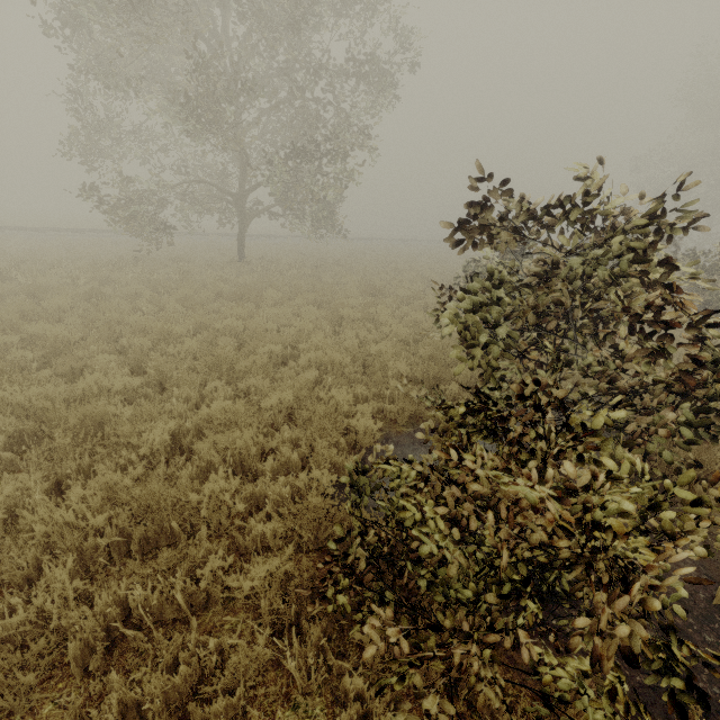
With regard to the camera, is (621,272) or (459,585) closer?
(459,585)

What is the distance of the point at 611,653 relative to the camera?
118 centimetres

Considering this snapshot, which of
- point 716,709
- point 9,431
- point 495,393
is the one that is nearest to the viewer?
point 716,709

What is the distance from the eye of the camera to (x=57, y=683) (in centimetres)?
251

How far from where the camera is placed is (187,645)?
266 centimetres

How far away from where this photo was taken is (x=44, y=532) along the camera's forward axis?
10.9 ft

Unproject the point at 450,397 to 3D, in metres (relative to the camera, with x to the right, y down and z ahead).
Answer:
(1.70, 0.71, 6.77)

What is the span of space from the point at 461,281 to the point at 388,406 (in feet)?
22.0

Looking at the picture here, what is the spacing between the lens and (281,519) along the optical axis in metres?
3.62

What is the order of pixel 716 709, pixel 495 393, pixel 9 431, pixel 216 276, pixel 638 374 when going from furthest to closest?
pixel 216 276 > pixel 495 393 > pixel 9 431 > pixel 638 374 > pixel 716 709

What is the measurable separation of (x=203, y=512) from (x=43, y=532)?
123 cm

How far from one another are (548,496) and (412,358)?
21.1ft

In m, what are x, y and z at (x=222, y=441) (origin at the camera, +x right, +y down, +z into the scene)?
(-1.63, 0.97, 4.27)

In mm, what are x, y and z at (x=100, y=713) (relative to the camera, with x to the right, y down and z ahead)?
(-1559, 2127, 2164)

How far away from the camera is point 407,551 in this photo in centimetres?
249

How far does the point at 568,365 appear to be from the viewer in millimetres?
4402

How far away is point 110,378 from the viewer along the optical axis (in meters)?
5.83

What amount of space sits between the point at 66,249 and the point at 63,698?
928 inches

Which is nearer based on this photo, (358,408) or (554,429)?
(554,429)

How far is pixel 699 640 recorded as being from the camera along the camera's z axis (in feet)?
10.1

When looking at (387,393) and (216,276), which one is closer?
(387,393)
